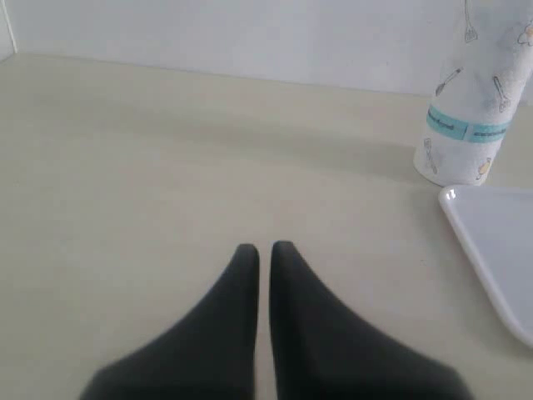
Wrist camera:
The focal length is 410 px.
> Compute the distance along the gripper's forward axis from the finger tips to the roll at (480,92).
approx. 29.2 cm
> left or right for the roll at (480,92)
right
